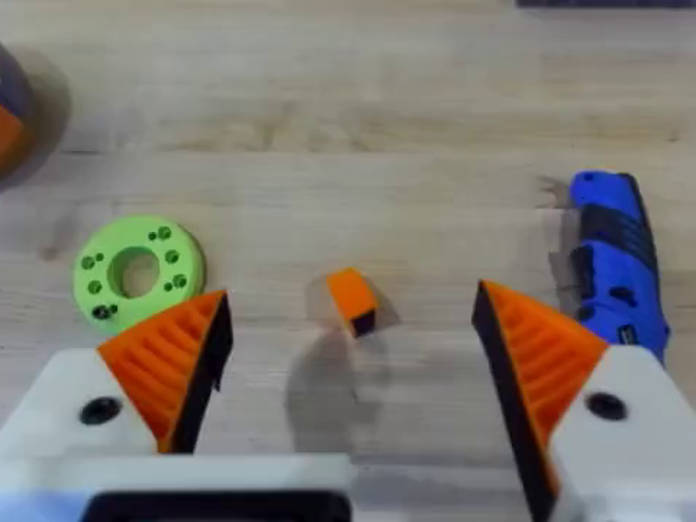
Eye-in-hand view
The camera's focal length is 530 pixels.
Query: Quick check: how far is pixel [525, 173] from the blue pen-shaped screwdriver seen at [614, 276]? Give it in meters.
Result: 0.102 meters.
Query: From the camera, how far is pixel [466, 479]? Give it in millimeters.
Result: 350 millimeters.
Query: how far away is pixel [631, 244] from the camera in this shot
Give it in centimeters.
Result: 34.3 centimeters.
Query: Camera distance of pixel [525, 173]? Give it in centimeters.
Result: 39.7 centimeters.
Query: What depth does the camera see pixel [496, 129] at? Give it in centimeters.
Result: 40.6 centimeters.
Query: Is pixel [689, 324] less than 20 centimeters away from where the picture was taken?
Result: Nope.
